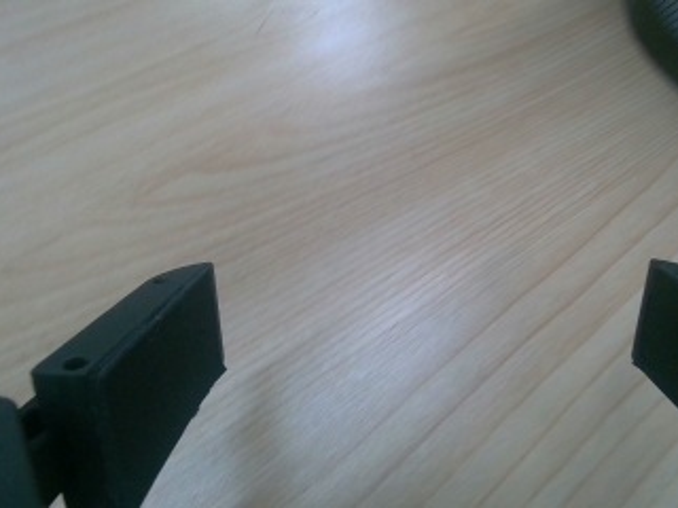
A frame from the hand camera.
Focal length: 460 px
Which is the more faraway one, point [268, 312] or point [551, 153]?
point [551, 153]
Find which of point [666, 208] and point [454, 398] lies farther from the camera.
point [666, 208]
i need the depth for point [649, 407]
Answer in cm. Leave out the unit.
12.5
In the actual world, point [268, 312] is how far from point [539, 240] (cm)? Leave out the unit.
9.3
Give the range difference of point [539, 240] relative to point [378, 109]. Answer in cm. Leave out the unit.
-3.0
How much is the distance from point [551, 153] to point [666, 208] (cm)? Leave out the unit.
4.5
